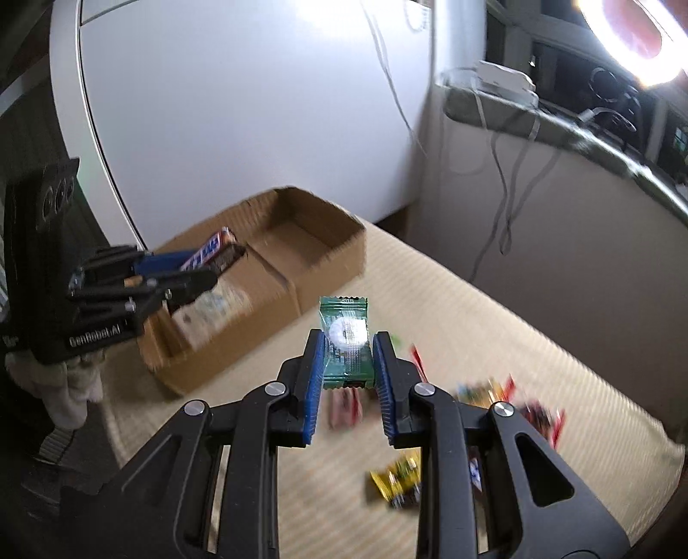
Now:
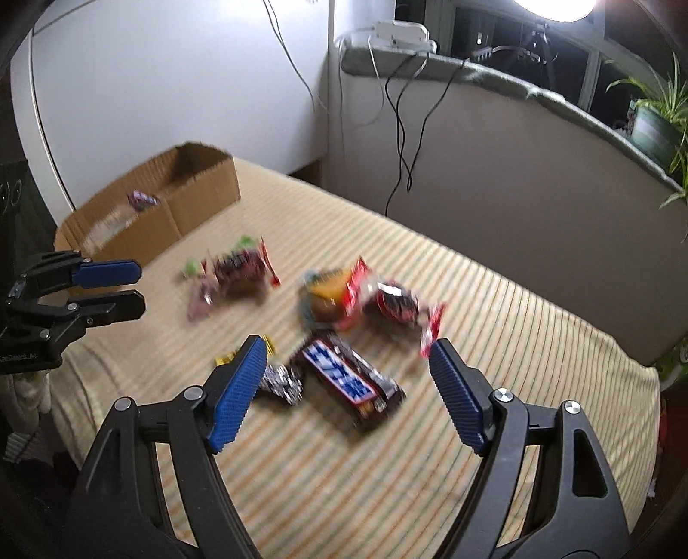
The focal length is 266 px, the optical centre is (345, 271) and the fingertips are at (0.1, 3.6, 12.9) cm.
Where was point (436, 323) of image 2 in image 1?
[560, 433]
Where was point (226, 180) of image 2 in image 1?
[356, 253]
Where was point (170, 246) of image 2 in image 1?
[287, 325]
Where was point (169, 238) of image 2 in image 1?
[288, 318]
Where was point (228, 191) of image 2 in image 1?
[355, 264]
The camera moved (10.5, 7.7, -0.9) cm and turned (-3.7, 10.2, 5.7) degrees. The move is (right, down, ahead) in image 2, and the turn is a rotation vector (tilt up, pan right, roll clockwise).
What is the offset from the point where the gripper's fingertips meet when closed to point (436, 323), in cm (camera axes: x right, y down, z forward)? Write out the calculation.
Same point in image 1: (560, 433)
Lens distortion: too large to triangulate
Depth by eye ≈ 19.4 cm
Right of the camera ≈ 7.0 cm
Down from the camera ≈ 4.0 cm
From the fingertips = (right, down, depth) − fingertips = (7.0, 4.0, 19.4) − (0.1, 3.6, 12.9) = (6.9, 0.4, 6.5) cm
Would the fingertips close on that exact spot? no
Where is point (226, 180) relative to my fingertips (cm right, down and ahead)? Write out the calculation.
Same point in image 1: (356, 253)
Lens distortion: too large to triangulate
Depth by eye ≈ 28.9 cm
Right of the camera ≈ -14.6 cm
Down from the camera ≈ -11.2 cm
From the fingertips = (right, down, depth) − fingertips = (-14.6, -11.2, 28.9) − (0.1, 3.6, 12.9) = (-14.7, -14.8, 16.0) cm
Would the fingertips close on that exact spot? no
